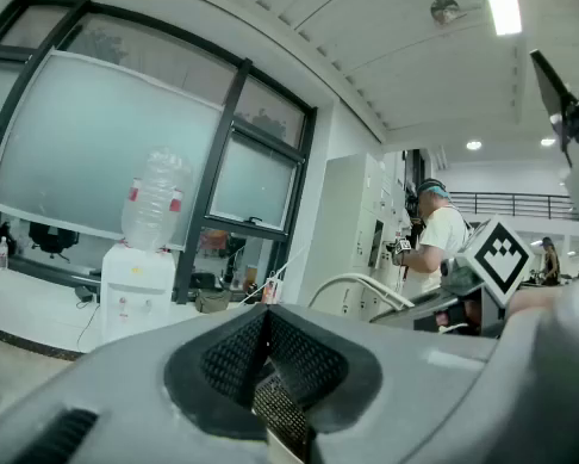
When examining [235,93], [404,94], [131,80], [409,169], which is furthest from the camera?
[409,169]

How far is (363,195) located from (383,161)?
173.3 cm

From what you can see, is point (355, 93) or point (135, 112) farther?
point (355, 93)

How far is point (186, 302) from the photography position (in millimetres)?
1225

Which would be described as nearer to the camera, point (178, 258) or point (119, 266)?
point (119, 266)

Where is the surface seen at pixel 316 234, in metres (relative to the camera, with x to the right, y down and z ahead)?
(0.240, 0.022, 1.614)

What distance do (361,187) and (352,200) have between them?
126mm

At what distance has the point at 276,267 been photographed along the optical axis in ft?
6.170

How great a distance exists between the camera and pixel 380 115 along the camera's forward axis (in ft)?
7.026

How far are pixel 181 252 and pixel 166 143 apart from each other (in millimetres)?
836

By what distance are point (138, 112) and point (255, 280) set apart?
1877 mm

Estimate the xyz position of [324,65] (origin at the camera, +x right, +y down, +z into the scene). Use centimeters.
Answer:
(42.0, -172.0, 143.5)

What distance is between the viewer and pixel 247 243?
1757 millimetres

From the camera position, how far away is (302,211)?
70.83 inches

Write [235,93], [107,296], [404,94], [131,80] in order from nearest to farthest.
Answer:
[107,296]
[131,80]
[235,93]
[404,94]

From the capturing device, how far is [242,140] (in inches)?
56.29

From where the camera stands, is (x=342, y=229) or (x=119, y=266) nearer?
(x=119, y=266)

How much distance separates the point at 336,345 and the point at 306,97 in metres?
2.285

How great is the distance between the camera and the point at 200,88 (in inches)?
43.99

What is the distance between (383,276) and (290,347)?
1943 millimetres

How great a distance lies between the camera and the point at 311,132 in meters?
1.856

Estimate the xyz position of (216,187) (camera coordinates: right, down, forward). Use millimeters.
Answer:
(-587, -354, 1341)

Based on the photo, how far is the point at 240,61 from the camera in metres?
1.241
